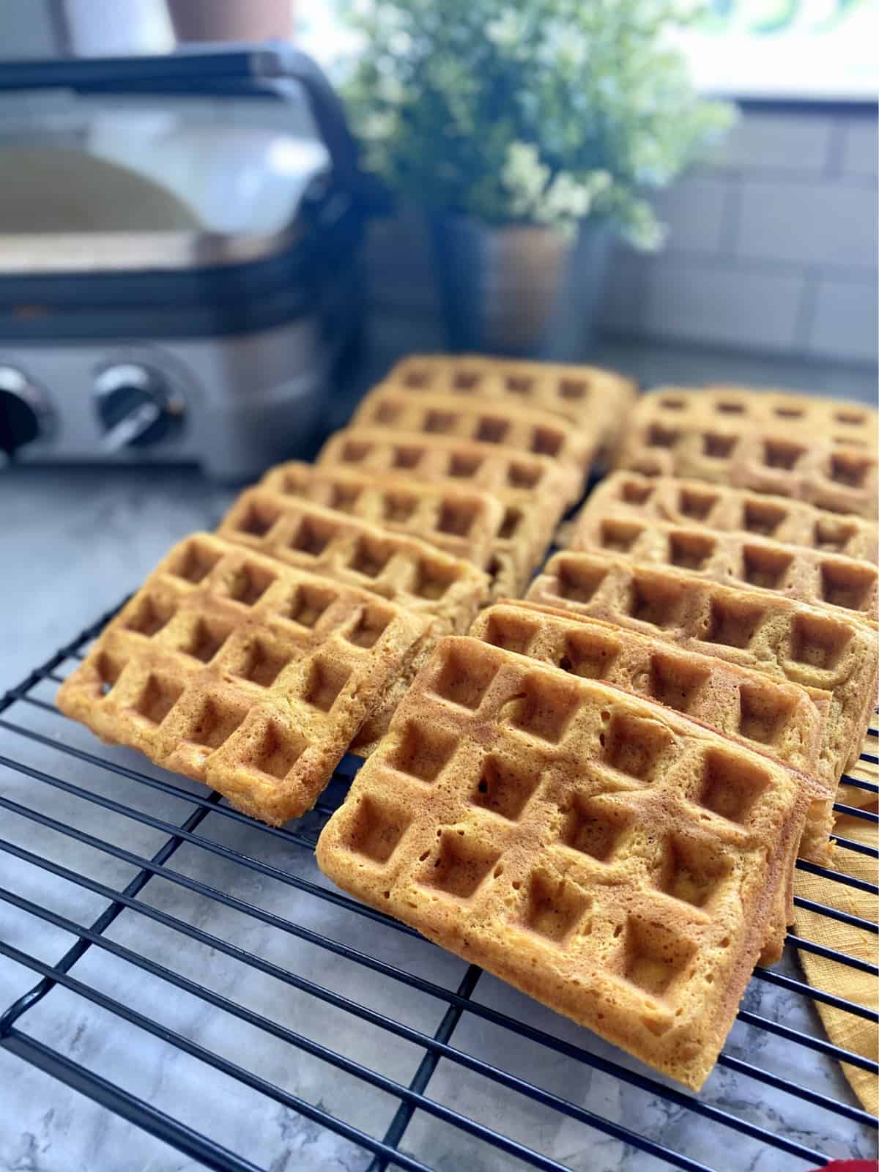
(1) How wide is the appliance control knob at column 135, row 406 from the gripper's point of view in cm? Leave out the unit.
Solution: 4.7
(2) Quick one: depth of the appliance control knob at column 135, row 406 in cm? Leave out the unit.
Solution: 68.7
